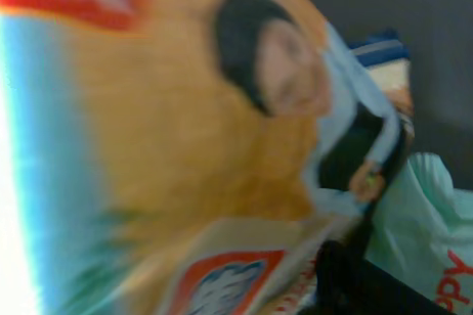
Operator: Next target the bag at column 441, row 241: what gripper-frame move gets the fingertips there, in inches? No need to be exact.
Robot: right by 3 inches; up by 0 inches; back by 0 inches
